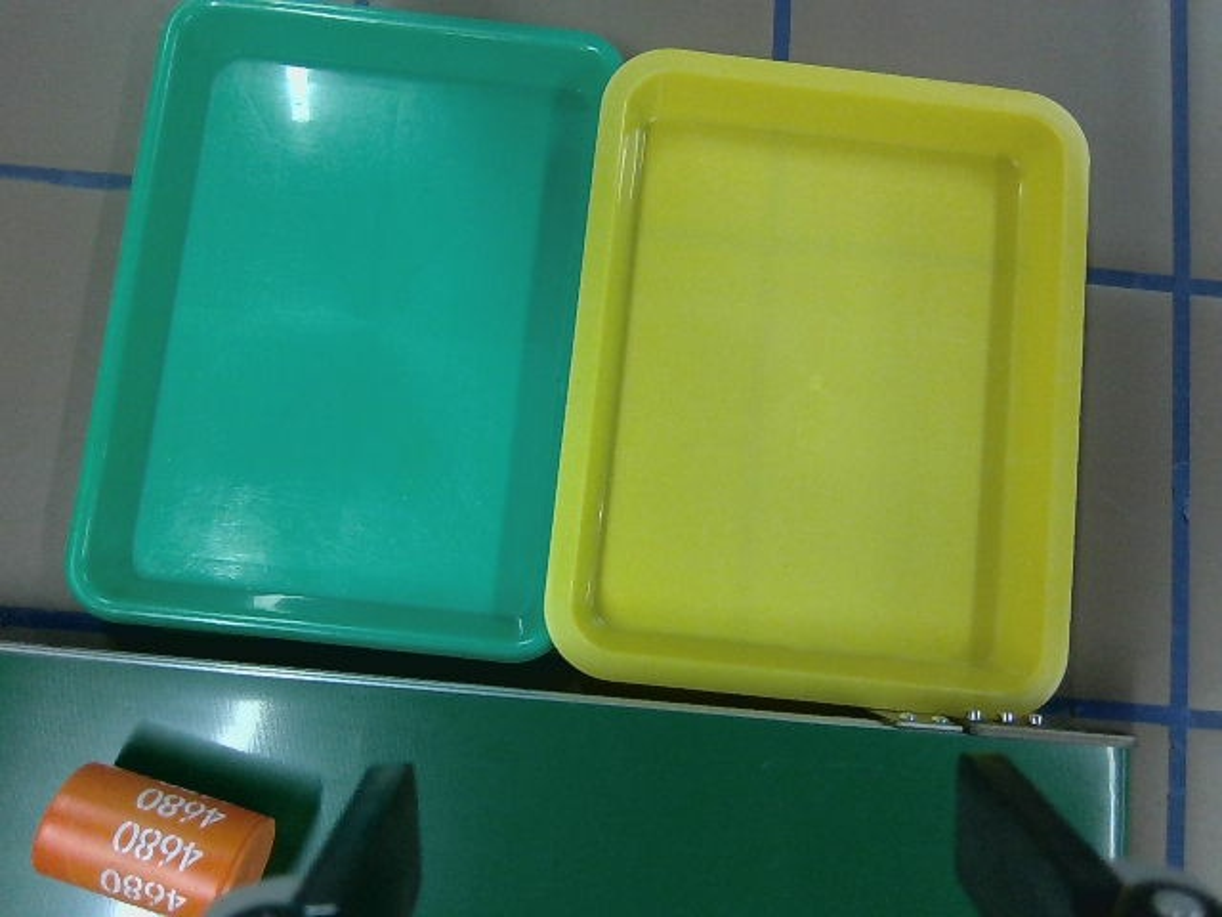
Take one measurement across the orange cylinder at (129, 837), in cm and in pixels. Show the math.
Physical size ≈ 8.9 cm
Edges: (48, 810), (256, 879)
Size in pixels = sqrt((256 - 48)^2 + (879 - 810)^2) = 219 px
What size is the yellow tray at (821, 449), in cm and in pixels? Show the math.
Physical size ≈ 32.9 cm
Edges: (798, 699), (864, 73)
Size in pixels = sqrt((864 - 798)^2 + (699 - 73)^2) = 629 px
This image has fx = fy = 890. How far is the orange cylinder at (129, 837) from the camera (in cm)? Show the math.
Distance from the camera = focal length * physical size / size in pixels = 890 * 8.9 / 219 = 36.2 cm
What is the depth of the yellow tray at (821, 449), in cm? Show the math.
Distance from the camera = focal length * physical size / size in pixels = 890 * 32.9 / 629 = 46.6 cm
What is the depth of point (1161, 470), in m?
0.483
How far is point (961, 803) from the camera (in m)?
0.142
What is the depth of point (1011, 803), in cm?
12.6
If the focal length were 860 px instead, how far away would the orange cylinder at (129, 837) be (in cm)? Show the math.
Distance from the camera = focal length * physical size / size in pixels = 860 * 8.9 / 219 = 34.9 cm
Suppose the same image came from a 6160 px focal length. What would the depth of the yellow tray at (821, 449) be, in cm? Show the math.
Distance from the camera = focal length * physical size / size in pixels = 6160 * 32.9 / 629 = 322.2 cm
